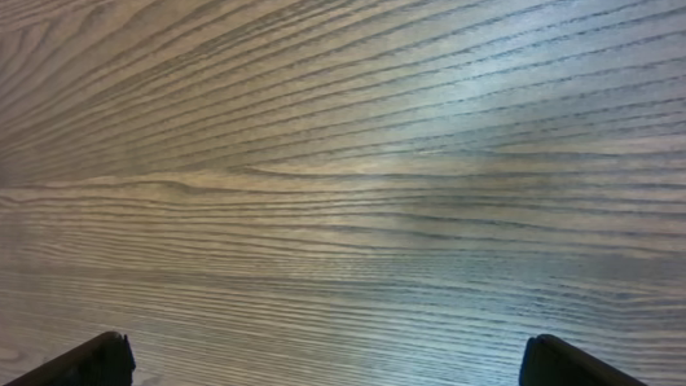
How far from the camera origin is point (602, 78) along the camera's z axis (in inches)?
7.51

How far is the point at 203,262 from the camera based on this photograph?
292mm

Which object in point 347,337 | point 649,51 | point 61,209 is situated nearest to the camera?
point 649,51

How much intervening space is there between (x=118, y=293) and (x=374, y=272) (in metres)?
0.220

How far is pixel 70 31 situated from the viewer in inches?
11.85

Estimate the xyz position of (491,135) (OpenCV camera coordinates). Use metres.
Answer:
(0.073, -0.028, 0.211)

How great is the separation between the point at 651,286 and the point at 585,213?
0.044 meters

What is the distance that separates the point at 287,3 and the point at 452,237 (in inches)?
6.26

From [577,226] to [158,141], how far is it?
261 millimetres

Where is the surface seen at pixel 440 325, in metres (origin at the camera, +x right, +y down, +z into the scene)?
(0.055, 0.075, 0.237)

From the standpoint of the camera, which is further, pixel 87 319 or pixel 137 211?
pixel 87 319

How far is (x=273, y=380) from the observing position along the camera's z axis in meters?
0.288

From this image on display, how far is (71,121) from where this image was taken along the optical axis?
0.317 m

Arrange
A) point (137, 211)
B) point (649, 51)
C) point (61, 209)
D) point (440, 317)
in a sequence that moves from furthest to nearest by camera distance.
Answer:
point (61, 209) → point (137, 211) → point (440, 317) → point (649, 51)

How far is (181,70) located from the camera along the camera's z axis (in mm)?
271

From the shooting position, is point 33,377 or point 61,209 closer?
point 33,377

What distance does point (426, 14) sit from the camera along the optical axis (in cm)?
21.3

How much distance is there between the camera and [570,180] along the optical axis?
20.2 centimetres

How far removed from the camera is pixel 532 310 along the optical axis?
8.57 inches

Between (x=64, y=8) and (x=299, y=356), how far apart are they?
11.89 inches

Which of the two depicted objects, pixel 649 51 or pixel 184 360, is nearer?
pixel 649 51

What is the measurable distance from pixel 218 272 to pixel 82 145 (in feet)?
0.493

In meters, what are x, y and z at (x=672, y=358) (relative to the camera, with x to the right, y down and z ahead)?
(0.154, 0.077, 0.199)
